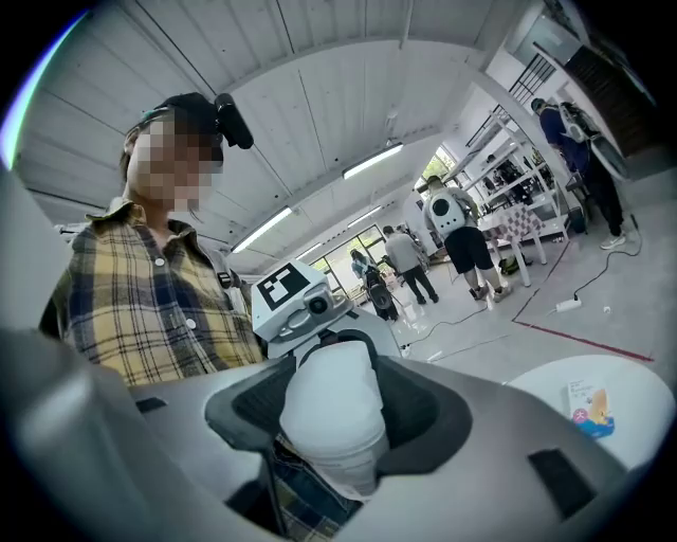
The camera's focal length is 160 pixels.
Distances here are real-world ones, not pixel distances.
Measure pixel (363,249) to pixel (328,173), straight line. ~3.44 m
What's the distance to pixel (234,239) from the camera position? ~2.58 m
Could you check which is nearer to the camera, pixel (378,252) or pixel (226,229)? pixel (226,229)
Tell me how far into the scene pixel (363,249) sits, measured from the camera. ~5.61 m
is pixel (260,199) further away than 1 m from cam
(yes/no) yes
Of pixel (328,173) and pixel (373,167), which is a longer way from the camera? pixel (373,167)
